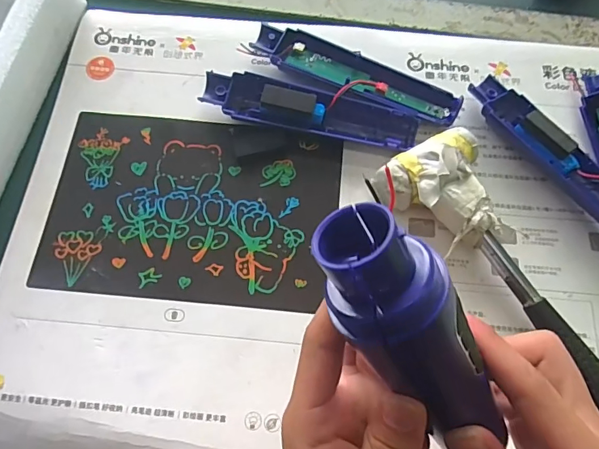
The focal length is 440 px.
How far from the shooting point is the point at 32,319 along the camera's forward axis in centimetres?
30.3

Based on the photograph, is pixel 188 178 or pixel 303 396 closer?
pixel 303 396

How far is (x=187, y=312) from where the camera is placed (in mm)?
306

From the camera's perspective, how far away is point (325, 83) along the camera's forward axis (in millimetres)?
357

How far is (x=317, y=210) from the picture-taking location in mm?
334

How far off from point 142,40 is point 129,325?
0.807 ft

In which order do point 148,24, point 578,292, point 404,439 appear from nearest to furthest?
point 404,439 → point 578,292 → point 148,24

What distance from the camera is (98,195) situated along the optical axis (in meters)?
0.34

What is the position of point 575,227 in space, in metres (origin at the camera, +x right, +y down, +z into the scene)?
(0.205, 0.002, 0.330)

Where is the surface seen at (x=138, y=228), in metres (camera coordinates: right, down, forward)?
(-0.119, 0.003, 0.328)

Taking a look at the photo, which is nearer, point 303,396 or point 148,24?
point 303,396

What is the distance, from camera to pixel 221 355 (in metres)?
0.29

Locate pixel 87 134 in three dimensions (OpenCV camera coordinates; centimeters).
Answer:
(-17.0, -7.2, 35.7)

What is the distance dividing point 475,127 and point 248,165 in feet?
0.61

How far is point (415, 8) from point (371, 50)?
68 millimetres

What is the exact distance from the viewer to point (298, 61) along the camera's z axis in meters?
0.37

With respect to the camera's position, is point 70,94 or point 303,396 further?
point 70,94

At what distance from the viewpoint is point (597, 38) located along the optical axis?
402mm

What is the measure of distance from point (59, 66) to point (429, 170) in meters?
0.31

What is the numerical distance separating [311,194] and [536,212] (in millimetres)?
170

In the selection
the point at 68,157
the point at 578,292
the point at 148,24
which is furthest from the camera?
the point at 148,24

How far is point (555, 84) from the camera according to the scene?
378 millimetres

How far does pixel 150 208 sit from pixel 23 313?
0.11m
